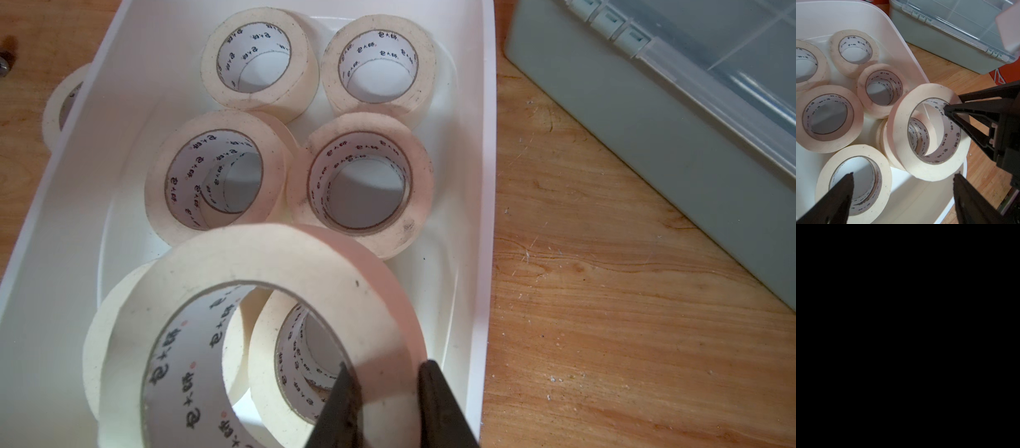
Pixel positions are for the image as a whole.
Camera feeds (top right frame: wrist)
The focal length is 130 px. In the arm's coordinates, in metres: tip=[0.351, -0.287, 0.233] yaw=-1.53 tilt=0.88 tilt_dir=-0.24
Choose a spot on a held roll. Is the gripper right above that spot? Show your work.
Held roll: pixel (928, 170)
Going straight down, the gripper lands at: (875, 168)
Offset right in the image ≈ 0.054 m
Offset up in the image ≈ 0.001 m
Image right, in the arm's axes = (cos(yaw), sin(yaw)) = (cos(-1.53), sin(-1.53)) = (0.041, -0.999)
Image up, in the arm's axes = (-sin(yaw), cos(yaw)) = (0.999, 0.041)
Move = offset right · image right + offset up · image up = 0.054 · (0.041, -0.999) + 0.001 · (0.999, 0.041) = (0.003, -0.054) m
Goal = tip + move = (0.351, -0.287) + (0.003, -0.054) = (0.354, -0.341) m
Length of the move = √(0.003² + (-0.054)²) = 0.054 m
Lined up (within 0.02 m)? 0.054 ≥ 0.02, so no
